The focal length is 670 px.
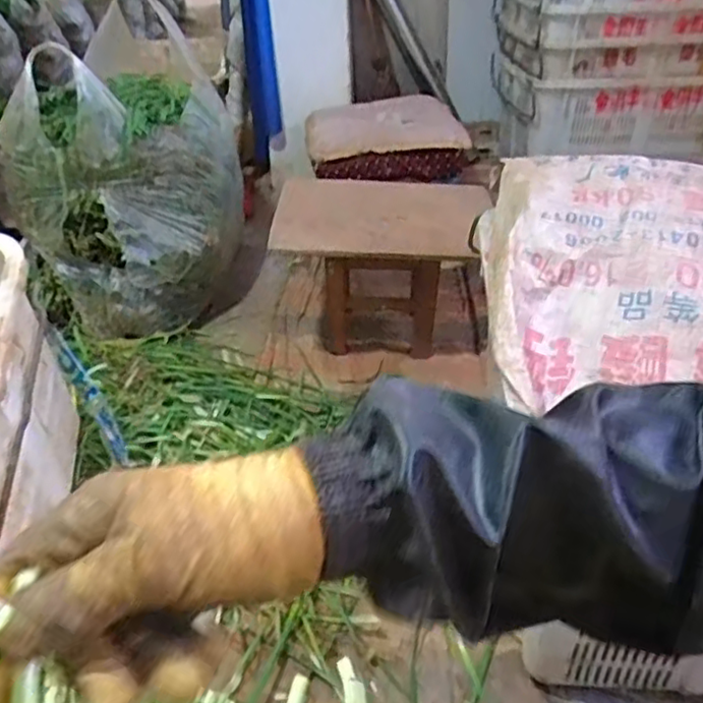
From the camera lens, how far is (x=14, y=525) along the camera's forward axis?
0.77 meters

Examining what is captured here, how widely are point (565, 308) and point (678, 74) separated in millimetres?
1367

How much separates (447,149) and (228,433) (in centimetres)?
92.2

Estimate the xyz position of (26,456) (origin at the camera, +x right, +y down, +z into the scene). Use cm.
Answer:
(-41.1, 13.3, 85.3)

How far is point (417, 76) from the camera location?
79.47 inches

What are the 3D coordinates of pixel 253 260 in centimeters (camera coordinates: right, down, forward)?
(-25.1, -23.2, 172.8)

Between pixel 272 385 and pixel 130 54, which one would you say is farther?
pixel 130 54

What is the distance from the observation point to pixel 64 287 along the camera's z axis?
139.8cm

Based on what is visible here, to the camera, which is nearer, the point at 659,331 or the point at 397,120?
the point at 659,331

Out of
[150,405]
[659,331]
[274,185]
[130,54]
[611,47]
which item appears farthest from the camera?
[274,185]

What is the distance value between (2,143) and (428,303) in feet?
2.86

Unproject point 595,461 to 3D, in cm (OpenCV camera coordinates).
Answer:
(9.4, 4.2, 25.6)

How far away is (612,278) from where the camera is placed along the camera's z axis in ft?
2.62

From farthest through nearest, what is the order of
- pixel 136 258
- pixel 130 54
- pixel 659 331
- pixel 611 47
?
1. pixel 611 47
2. pixel 130 54
3. pixel 136 258
4. pixel 659 331

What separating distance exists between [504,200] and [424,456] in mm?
703

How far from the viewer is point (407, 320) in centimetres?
137.9

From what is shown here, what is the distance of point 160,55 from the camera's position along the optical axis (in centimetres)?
239.9

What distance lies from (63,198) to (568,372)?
3.289ft

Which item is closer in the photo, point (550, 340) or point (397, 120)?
point (550, 340)

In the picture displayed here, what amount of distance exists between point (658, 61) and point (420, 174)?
27.38 inches

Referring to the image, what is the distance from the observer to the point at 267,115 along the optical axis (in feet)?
6.43

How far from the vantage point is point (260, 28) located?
1.78 meters

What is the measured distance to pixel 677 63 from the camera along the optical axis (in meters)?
1.78
